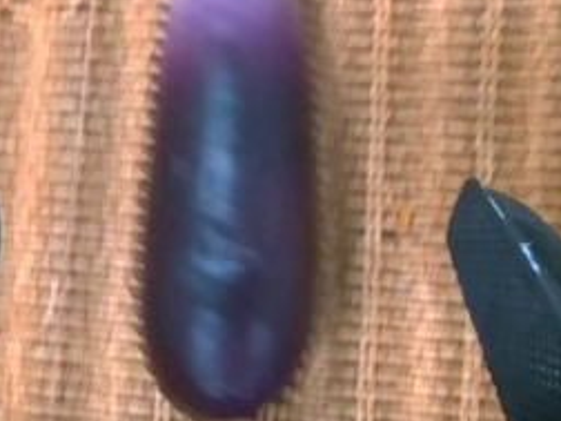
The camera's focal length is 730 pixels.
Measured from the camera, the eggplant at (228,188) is 6.8 in away.
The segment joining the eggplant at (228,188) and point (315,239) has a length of 1.1 in.
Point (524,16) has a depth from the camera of 8.4 in.
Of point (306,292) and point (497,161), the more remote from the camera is point (497,161).
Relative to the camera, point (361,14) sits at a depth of 8.4 in.
